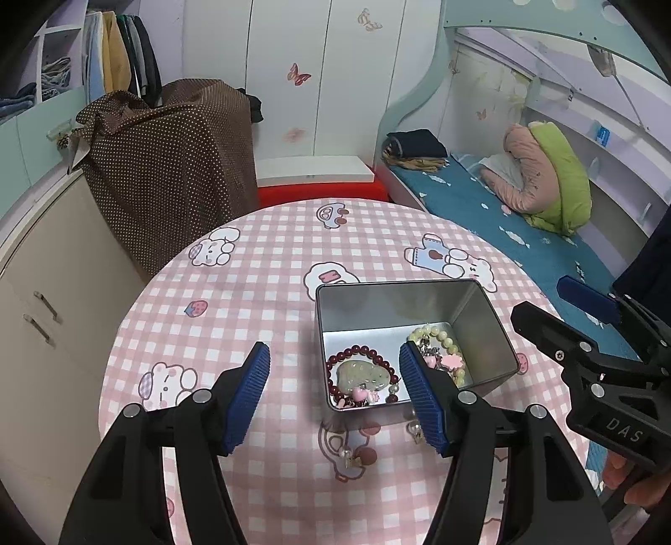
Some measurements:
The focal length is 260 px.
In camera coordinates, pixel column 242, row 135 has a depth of 81.8cm.
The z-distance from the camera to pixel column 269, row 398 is 19.2cm.
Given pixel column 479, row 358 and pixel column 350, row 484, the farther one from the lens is pixel column 479, row 358.
